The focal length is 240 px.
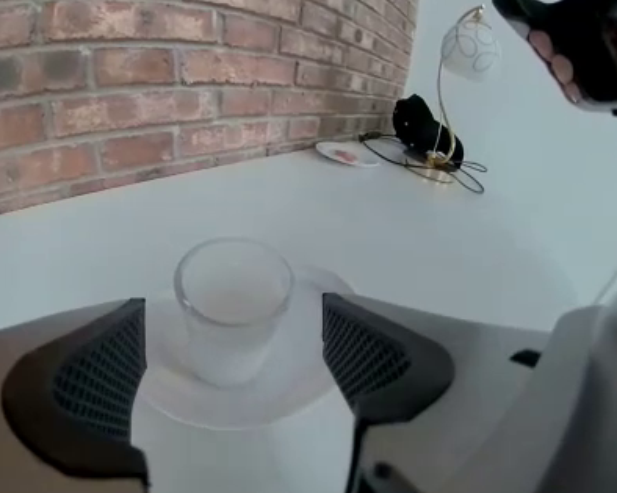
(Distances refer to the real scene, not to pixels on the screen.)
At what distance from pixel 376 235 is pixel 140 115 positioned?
355 mm

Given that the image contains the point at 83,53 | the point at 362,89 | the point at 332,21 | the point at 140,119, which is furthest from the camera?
the point at 362,89

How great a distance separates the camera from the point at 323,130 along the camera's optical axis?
559mm

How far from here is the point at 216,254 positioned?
11.7 centimetres

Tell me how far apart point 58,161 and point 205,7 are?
0.295 meters

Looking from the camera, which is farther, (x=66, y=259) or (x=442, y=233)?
(x=442, y=233)

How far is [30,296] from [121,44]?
0.977 ft

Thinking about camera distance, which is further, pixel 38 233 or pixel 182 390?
pixel 38 233

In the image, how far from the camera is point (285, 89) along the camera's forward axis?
39.4 cm

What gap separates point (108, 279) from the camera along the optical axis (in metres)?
0.168

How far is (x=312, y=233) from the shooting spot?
0.293 m

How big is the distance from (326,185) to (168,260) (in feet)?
0.943

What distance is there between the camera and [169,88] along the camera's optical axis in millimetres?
232

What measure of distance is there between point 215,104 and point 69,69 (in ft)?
0.706

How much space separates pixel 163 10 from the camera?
158 mm

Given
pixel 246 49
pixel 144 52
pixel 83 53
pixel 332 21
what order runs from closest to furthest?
pixel 83 53 → pixel 144 52 → pixel 246 49 → pixel 332 21

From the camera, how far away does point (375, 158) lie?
584mm

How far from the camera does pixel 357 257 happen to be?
10.97 inches

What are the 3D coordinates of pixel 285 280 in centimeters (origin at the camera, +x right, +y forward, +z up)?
(-1.0, 11.6, -1.7)

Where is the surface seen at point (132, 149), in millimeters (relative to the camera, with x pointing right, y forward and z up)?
(-237, 243, 126)

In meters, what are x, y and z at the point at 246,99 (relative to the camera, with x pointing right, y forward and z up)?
(-0.095, 0.339, 0.248)

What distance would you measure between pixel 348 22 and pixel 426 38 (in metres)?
0.531

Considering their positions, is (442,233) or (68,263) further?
(442,233)
